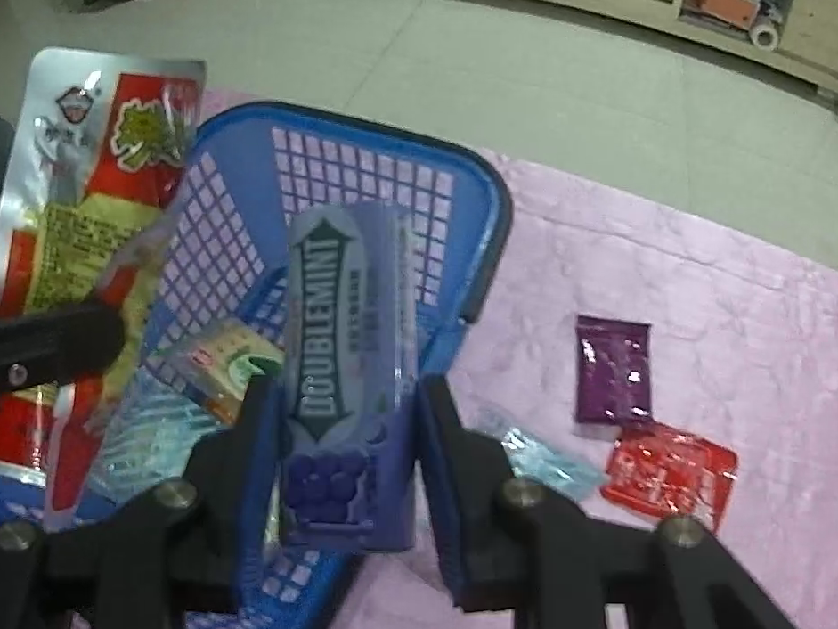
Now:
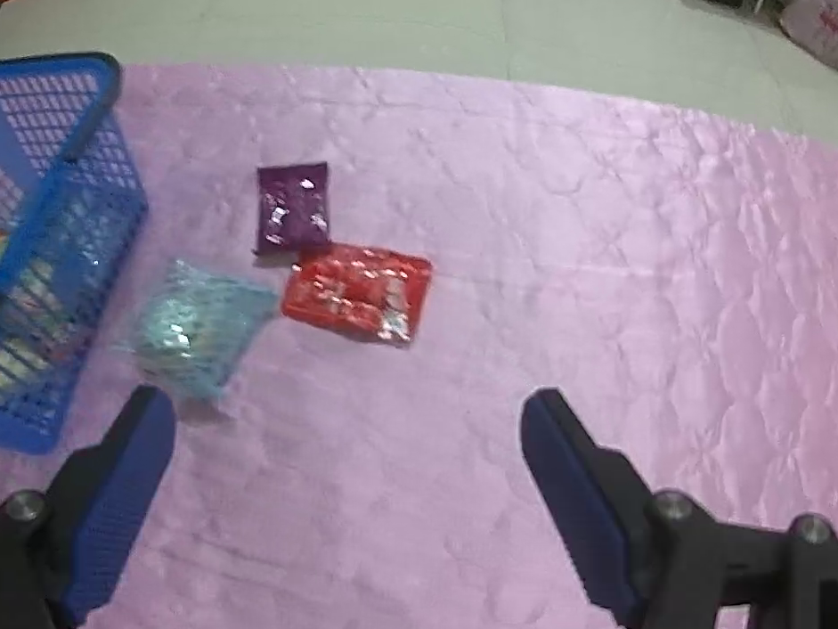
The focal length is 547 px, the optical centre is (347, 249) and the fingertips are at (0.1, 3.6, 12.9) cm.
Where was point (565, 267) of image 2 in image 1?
[828, 470]
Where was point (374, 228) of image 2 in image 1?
[685, 406]
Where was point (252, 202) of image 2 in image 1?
[569, 354]
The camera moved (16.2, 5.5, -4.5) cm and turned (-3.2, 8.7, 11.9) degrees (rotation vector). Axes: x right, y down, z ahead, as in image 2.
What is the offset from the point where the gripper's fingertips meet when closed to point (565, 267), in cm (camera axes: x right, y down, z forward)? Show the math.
Match in image 1: (828, 470)
Lens distortion: too large to triangulate
Estimated depth ≈ 32.8 cm
Right of the camera ≈ 13.8 cm
Down from the camera ≈ 1.1 cm
Offset = (right, down, depth) - fingertips = (13.8, 1.1, 32.8) - (0.1, 3.6, 12.9) = (13.7, -2.5, 19.9) cm
Is that point where the fingertips would close? no
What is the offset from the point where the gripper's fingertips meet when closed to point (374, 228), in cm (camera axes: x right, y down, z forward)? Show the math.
Match in image 1: (685, 406)
Lens distortion: too large to triangulate
Estimated depth ≈ 35.9 cm
Right of the camera = (x - centre x) * depth / focal length = (374 - 347) * 35.9 / 547 = 1.8 cm
Down from the camera = (y - centre y) * depth / focal length = (228 - 249) * 35.9 / 547 = -1.4 cm
Offset = (right, down, depth) - fingertips = (1.8, -1.4, 35.9) - (0.1, 3.6, 12.9) = (1.7, -5.0, 23.0) cm
Is that point where the fingertips would close? no
